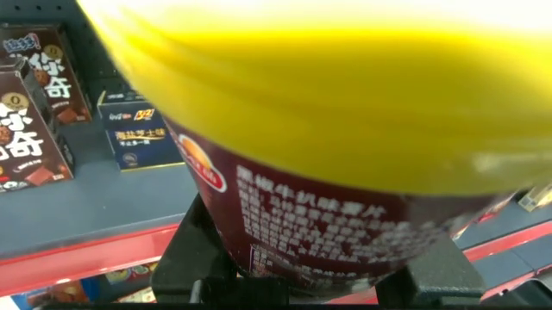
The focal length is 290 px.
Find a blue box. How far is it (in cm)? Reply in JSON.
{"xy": [144, 149], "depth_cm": 36.9}
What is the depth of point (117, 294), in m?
0.619
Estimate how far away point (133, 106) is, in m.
0.328
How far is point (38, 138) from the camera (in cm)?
31.6
